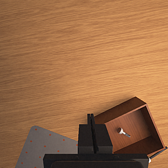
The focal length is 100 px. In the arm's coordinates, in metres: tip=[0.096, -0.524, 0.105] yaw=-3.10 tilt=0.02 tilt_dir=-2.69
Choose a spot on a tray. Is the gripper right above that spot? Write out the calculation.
Tray: pixel (132, 126)
Where the gripper would land: (87, 99)
Offset right in the picture ≈ 0.115 m
Offset up in the picture ≈ -0.073 m
Picture right, in the arm's axes = (cos(yaw), sin(yaw)) = (cos(-3.10), sin(-3.10)) = (-0.999, -0.042)
Picture up, in the arm's axes = (-sin(yaw), cos(yaw)) = (0.042, -0.999)
Move = offset right × picture right + offset up × picture up = 0.115 × (-0.999, -0.042) + (-0.073) × (0.042, -0.999) = (-0.118, 0.068) m
Goal = tip + move = (0.096, -0.524) + (-0.118, 0.068) = (-0.022, -0.456) m
Length of the move = √((-0.118)² + 0.068²) = 0.136 m
Lined up (within 0.02 m)? 0.136 ≥ 0.02, so no
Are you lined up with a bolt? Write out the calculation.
Bolt: pixel (121, 131)
Where the gripper would land: (87, 99)
Offset right in the picture ≈ 0.081 m
Offset up in the picture ≈ -0.075 m
Picture right, in the arm's axes = (cos(yaw), sin(yaw)) = (cos(-3.10), sin(-3.10)) = (-0.999, -0.042)
Picture up, in the arm's axes = (-sin(yaw), cos(yaw)) = (0.042, -0.999)
Move = offset right × picture right + offset up × picture up = 0.081 × (-0.999, -0.042) + (-0.075) × (0.042, -0.999) = (-0.084, 0.072) m
Goal = tip + move = (0.096, -0.524) + (-0.084, 0.072) = (0.012, -0.452) m
Length of the move = √((-0.084)² + 0.072²) = 0.111 m
Lined up (within 0.02 m)? 0.111 ≥ 0.02, so no
